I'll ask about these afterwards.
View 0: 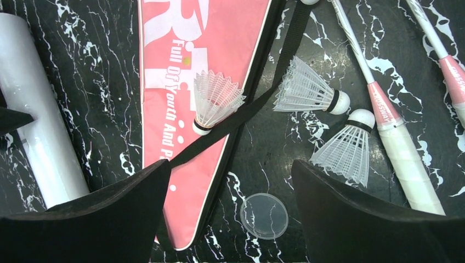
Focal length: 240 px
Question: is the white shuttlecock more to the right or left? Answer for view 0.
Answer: right

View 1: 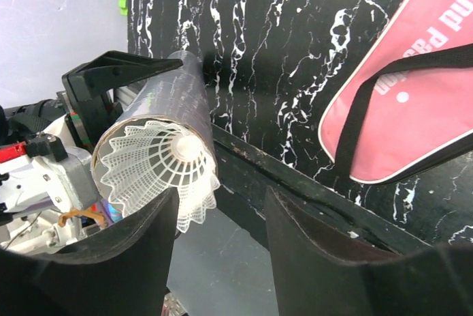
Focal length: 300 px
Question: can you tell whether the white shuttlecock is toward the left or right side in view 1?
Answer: left

